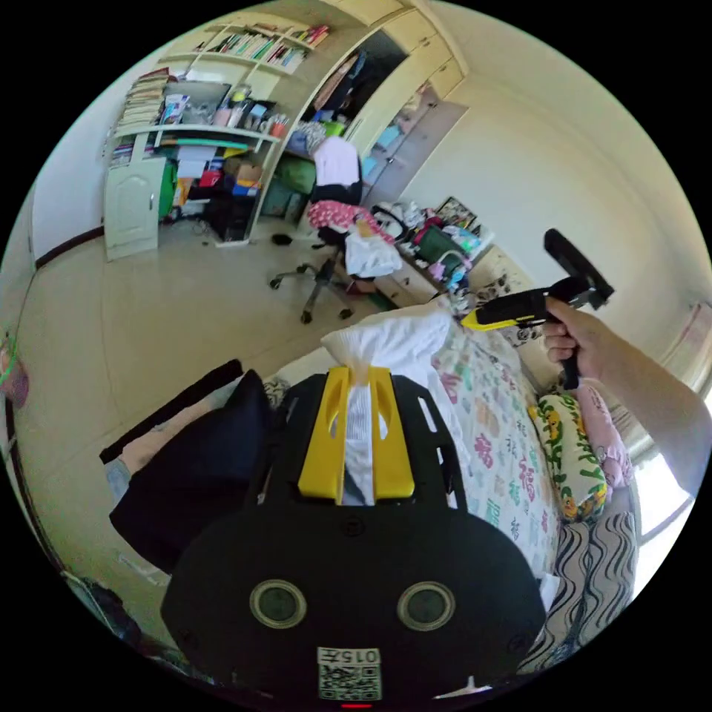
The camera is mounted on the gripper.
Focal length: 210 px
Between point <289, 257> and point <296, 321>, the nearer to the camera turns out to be point <296, 321>.
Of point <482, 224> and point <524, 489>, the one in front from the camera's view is point <524, 489>.
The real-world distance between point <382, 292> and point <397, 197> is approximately 0.97 m.
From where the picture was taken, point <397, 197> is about 1.53 m away.
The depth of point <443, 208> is 1.40 m.
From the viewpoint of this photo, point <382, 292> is 1.58 m away.
